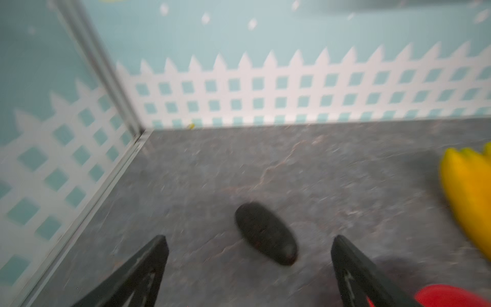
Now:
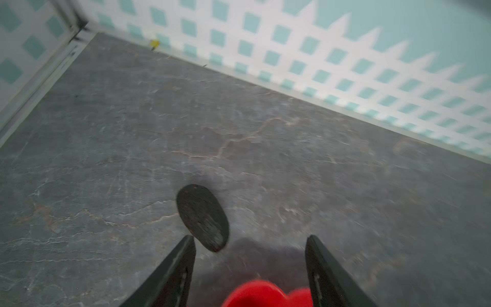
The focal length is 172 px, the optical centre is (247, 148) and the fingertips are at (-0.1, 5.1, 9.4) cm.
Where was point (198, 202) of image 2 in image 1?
[256, 212]
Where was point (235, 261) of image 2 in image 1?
[315, 281]
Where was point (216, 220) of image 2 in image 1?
[279, 227]
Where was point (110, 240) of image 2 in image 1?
[179, 283]
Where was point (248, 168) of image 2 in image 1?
[292, 186]
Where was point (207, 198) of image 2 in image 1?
[263, 210]
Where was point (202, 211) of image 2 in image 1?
[262, 219]
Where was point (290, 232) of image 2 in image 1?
[364, 235]
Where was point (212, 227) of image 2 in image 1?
[278, 232]
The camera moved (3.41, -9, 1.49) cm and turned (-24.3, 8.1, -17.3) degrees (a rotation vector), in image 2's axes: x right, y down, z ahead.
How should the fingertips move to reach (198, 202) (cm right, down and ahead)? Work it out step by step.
Same point in image 1: (256, 212)
Lens distortion: small
Without the rotation = (256, 212) rotated by (24.3, -8.1, 17.3) degrees = (224, 134)
Parallax in y = 134 - 202 = -68 px
Pixels from centre = 134 - 148 = -14 px
Depth = (focal length × move down - pixels from centre × move ahead) / parallax = (172 × (-9) - (-14) × 1.49) / (-68) = (-1548 - (-20.86)) / (-68) = -1527.14 / (-68) = 22.5 cm
Right of the camera ≈ -6.4 cm
Down from the camera ≈ 6.6 cm
From the fingertips = (right, down, depth) - fingertips = (-6.4, 6.6, 22.5) - (-0.1, 5.1, 9.4) = (-6.3, 1.5, 13.1) cm
Would closing now pinch that exact spot? no
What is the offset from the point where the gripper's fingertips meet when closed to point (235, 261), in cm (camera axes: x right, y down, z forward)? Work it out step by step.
Same point in image 1: (315, 281)
Lens distortion: small
Without the rotation = (315, 281) rotated by (24.3, -8.1, 17.3) degrees = (255, 195)
Parallax in y = 195 - 261 = -66 px
Pixels from centre = 195 - 148 = 47 px
Depth = (focal length × move down - pixels from centre × move ahead) / parallax = (172 × (-9) - 47 × 1.49) / (-66) = (-1548 - 70.03) / (-66) = -1618.03 / (-66) = 24.5 cm
Right of the camera ≈ -1.7 cm
Down from the camera ≈ 15.0 cm
From the fingertips = (right, down, depth) - fingertips = (-1.7, 15.0, 24.5) - (-0.1, 5.1, 9.4) = (-1.6, 9.9, 15.1) cm
Would closing now pinch that exact spot? no
